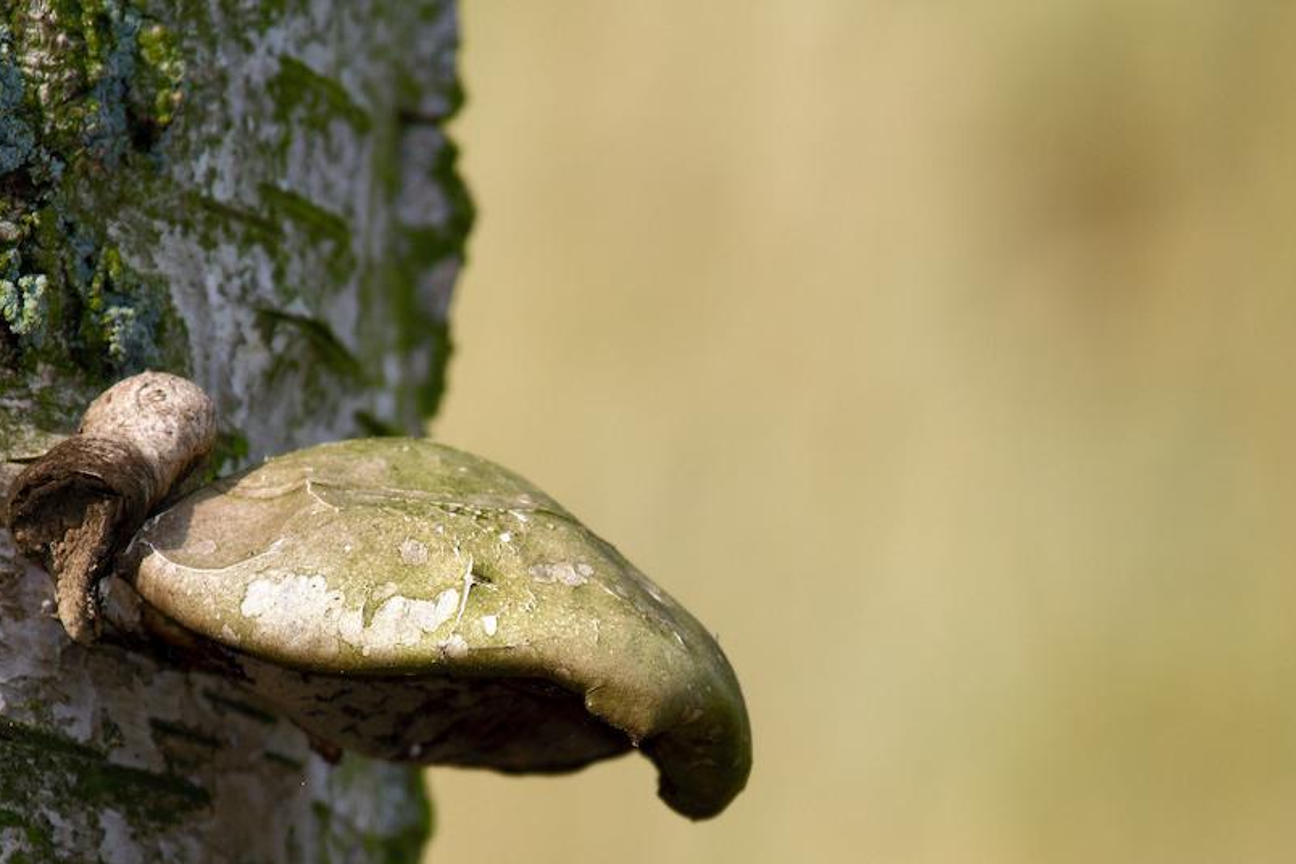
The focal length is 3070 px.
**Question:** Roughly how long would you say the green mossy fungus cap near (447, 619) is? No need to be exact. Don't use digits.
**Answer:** twelve centimetres

